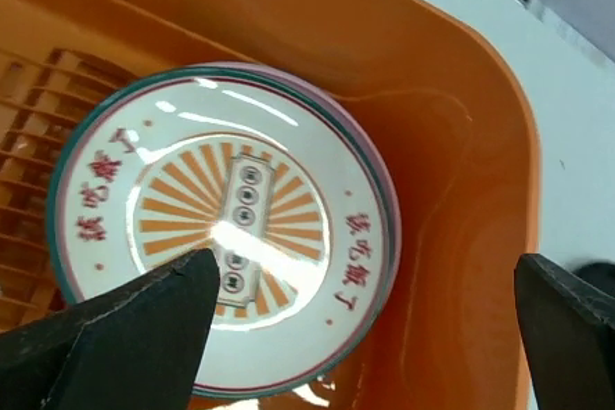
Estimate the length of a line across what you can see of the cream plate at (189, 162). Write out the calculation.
Physical size ≈ 19.6 cm
Opposite edges: (83, 124), (367, 329)
Size in pixels = √((367 - 83)² + (329 - 124)²) = 350 px
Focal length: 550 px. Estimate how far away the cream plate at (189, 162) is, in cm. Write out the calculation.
Distance = focal length × physical size / size in pixels = 550 × 19.6 / 350 = 30.8 cm
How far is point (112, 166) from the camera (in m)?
0.290
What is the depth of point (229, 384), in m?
0.284
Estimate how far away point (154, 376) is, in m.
0.111
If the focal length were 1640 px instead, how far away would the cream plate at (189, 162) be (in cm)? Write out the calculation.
Distance = focal length × physical size / size in pixels = 1640 × 19.6 / 350 = 91.8 cm
